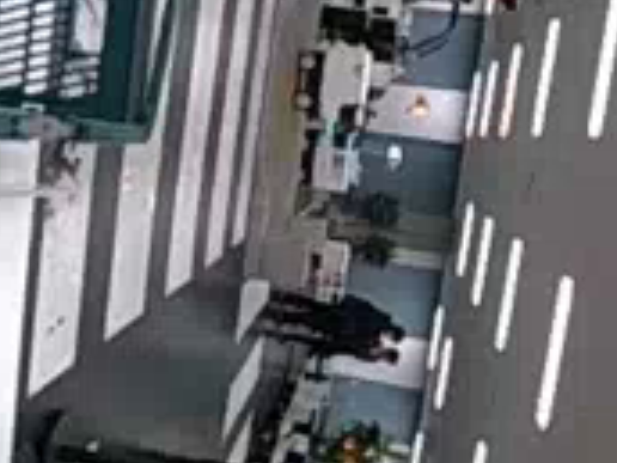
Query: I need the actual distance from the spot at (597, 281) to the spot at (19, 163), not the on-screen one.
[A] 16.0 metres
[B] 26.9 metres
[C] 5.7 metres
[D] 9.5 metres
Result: C
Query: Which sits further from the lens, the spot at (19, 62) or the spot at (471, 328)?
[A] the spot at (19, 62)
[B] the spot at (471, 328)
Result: B
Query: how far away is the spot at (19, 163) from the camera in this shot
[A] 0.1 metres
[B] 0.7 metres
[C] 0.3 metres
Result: B
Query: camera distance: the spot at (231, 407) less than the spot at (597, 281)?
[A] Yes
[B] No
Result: B
